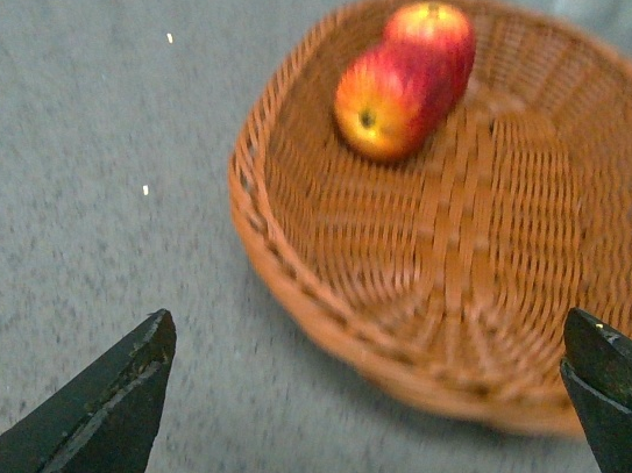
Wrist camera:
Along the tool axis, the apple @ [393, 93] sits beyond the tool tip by 0.186m.
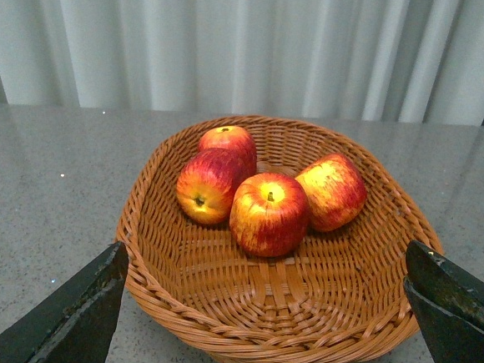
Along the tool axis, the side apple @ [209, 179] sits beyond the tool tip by 0.181m.
